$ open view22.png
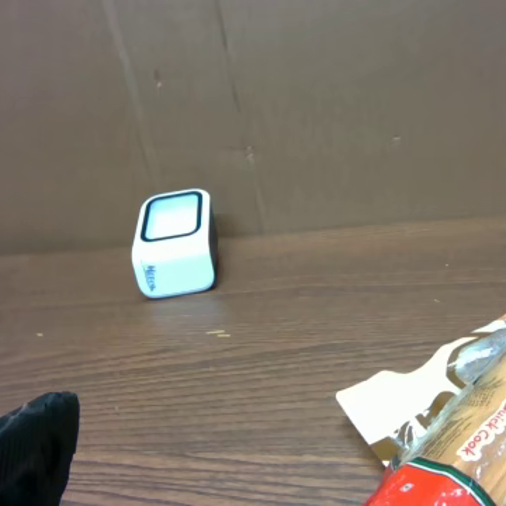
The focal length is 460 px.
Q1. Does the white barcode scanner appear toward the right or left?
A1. Left.

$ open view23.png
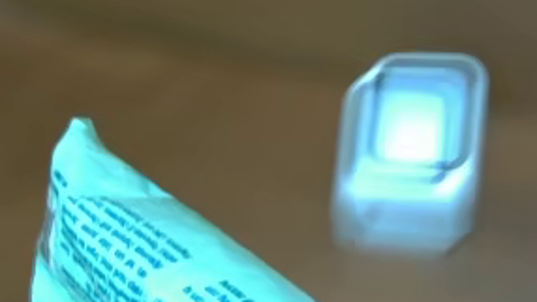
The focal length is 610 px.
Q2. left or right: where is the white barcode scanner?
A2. Right.

